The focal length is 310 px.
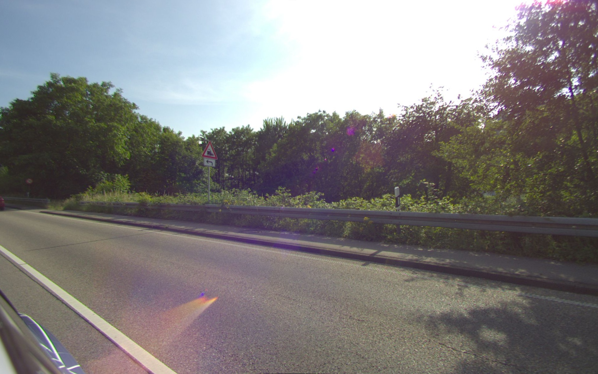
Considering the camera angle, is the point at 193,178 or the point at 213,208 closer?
the point at 213,208

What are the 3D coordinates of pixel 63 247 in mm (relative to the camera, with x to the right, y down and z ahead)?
(-6281, 1633, 8445)

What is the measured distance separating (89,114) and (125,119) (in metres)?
5.90

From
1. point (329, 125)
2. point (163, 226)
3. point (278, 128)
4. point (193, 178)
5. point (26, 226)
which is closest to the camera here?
point (163, 226)

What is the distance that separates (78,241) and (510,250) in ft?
37.3

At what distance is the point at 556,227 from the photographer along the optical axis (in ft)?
18.3

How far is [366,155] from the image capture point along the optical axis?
133 feet

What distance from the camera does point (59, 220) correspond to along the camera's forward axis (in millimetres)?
17304

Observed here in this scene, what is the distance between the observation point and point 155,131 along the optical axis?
47.4m

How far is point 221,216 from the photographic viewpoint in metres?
12.1

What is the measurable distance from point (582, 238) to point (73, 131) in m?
35.6

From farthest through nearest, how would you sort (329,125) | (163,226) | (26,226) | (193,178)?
(193,178) > (329,125) > (26,226) > (163,226)

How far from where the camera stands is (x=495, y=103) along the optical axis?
8.75 meters

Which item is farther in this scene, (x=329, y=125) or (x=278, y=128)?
(x=278, y=128)

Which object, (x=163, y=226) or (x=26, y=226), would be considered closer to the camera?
(x=163, y=226)

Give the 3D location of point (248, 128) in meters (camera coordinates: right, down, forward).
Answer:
(-10.07, -12.33, 68.57)

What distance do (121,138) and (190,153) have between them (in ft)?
37.3

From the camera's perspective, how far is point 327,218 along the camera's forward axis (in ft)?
28.7

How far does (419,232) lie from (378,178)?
25.9 metres

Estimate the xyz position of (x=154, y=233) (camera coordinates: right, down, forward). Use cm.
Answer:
(-490, 161, 1088)

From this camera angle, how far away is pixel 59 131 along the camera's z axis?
2897cm

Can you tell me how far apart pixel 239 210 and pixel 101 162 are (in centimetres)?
3157

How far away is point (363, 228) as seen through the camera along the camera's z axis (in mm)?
7975
